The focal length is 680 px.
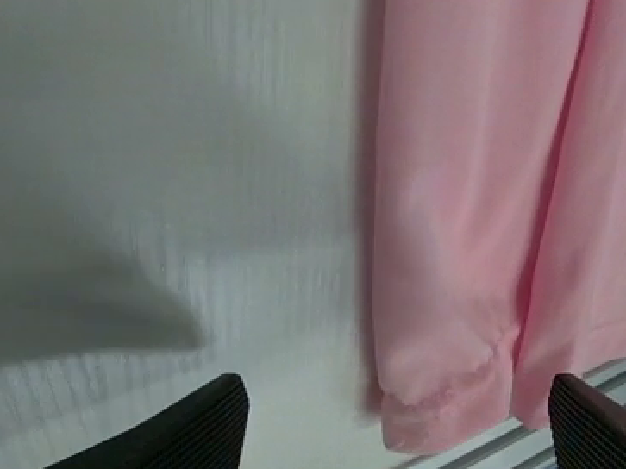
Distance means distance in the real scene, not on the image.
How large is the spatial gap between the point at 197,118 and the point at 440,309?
0.085m

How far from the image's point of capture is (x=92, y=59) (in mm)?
112

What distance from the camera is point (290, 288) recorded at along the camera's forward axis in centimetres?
15.7

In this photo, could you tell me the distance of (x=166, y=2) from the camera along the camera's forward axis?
0.112 meters

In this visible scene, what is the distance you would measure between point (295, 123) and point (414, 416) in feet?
0.316

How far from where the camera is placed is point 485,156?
163 millimetres

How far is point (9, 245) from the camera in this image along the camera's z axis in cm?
12.1

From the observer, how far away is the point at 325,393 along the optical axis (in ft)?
0.602

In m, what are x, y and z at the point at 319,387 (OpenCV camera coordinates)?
(0.002, 0.041, 0.181)

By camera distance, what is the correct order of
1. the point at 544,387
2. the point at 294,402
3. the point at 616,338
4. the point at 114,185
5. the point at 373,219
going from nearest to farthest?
1. the point at 114,185
2. the point at 373,219
3. the point at 294,402
4. the point at 544,387
5. the point at 616,338

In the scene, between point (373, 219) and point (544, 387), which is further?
point (544, 387)

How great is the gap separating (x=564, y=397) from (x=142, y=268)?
8.7 centimetres

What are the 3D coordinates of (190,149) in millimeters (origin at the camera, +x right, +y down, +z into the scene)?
(-22, -15, 127)

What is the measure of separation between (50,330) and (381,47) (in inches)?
3.26

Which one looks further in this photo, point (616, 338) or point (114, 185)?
point (616, 338)

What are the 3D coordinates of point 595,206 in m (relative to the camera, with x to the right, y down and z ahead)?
(0.082, -0.009, 0.190)

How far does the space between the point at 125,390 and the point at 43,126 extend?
0.062 meters

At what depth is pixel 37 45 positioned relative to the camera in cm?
10.7

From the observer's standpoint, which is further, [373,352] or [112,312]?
[373,352]

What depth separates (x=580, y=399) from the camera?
0.118 meters

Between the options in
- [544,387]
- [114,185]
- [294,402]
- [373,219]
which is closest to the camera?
[114,185]

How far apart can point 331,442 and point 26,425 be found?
0.286ft

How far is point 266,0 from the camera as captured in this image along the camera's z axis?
12.0cm
